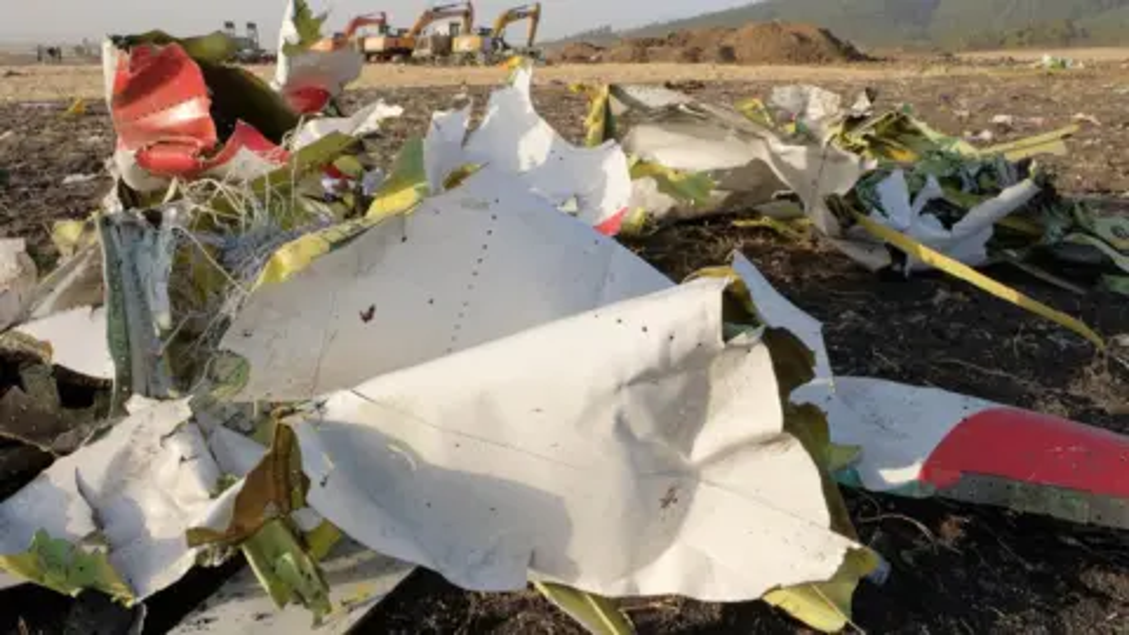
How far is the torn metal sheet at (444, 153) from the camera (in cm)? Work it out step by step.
Endpoints: (450, 108), (436, 193)
Physical span ≈ 21.7 cm
Span in the image = √((450 - 436)² + (193 - 108)²) = 86 px
Focal length ≈ 960 px
Depth = focal length · physical span / span in the image = 960 · 21.7 / 86 = 242.2 cm
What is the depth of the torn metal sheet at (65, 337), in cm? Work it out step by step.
Endpoints: (13, 328), (107, 328)
Physical span ≈ 18.6 cm
Span in the image = 107 - 13 = 94 px
Depth = focal length · physical span / span in the image = 960 · 18.6 / 94 = 190.0 cm
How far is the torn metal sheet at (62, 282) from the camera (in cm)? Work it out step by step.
Endpoints: (30, 305), (104, 288)
Physical span ≈ 16.0 cm
Span in the image = √((104 - 30)² + (305 - 288)²) = 76 px
Depth = focal length · physical span / span in the image = 960 · 16.0 / 76 = 202.1 cm
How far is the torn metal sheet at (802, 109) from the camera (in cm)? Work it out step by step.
Endpoints: (773, 87), (838, 130)
Physical span ≈ 30.4 cm
Span in the image = √((838 - 773)² + (130 - 87)²) = 78 px
Depth = focal length · physical span / span in the image = 960 · 30.4 / 78 = 374.2 cm
